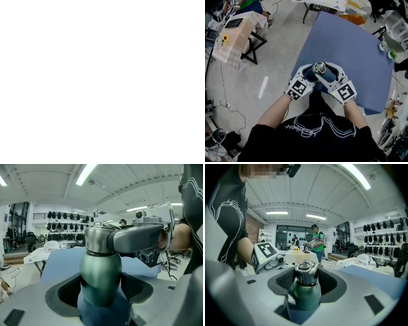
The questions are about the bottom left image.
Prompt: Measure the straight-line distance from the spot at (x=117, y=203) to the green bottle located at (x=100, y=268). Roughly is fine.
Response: ~3.9 metres

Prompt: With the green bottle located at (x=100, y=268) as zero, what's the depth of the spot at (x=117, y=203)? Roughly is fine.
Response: ~2.9 metres

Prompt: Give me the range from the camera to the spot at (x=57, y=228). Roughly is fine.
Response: ~1.8 metres

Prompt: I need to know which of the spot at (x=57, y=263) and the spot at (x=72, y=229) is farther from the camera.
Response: the spot at (x=72, y=229)

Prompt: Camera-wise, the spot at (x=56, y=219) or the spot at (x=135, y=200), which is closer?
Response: the spot at (x=56, y=219)

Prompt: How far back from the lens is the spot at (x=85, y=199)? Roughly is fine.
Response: ~2.6 metres

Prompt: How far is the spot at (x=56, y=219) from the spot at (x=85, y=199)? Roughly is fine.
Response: ~1.9 metres

